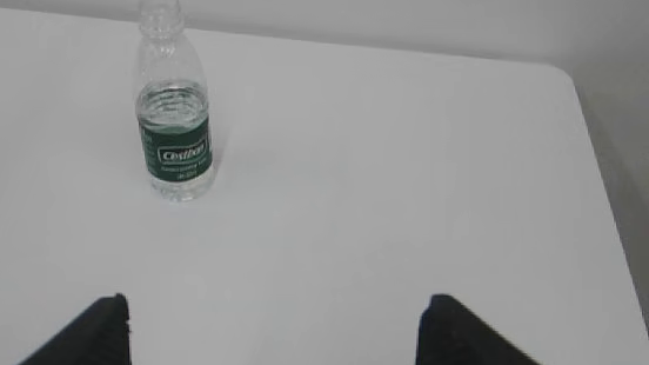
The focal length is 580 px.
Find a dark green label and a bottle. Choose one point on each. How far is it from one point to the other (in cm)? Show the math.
Dark green label: pixel (176, 158), depth ~ 47.6 cm
Bottle: pixel (169, 75), depth ~ 43.7 cm
Gap in the image plane ~ 6.0 cm
Depth gap = 47.6 - 43.7 = 3.9 cm
Distance = sqrt(gap in the image plane**2 + depth gap**2) = sqrt(6.0**2 + 3.9**2) = 7.2 cm
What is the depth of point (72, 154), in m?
0.56
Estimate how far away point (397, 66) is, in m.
0.67
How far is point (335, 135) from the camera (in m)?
0.58
